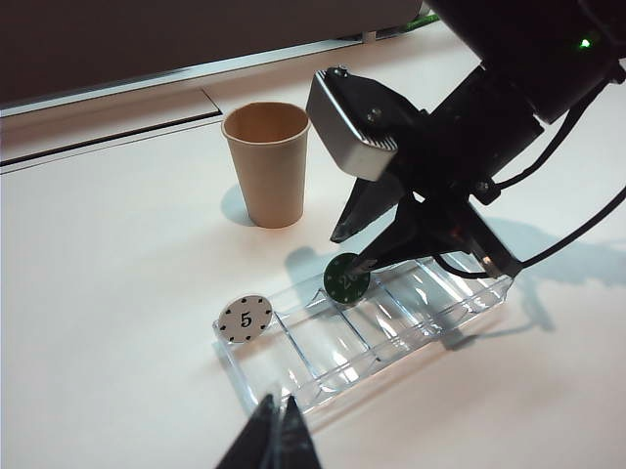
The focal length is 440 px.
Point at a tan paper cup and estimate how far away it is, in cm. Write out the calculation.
Pixel: (266, 132)
Opposite edges: (266, 103), (266, 227)
Size in the image = 227 - 103 = 124 px
True size ≈ 11.0 cm
Depth = focal length × true size / size in the image = 440 × 11.0 / 124 = 39.0 cm
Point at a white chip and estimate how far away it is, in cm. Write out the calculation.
Pixel: (245, 319)
Opposite edges: (220, 331), (271, 306)
Size in the image = √((271 - 220)² + (331 - 306)²) = 57 px
True size ≈ 3.8 cm
Depth = focal length × true size / size in the image = 440 × 3.8 / 57 = 29.3 cm
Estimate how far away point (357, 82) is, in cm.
23.2
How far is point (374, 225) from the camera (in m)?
0.407
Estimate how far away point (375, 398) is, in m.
0.278
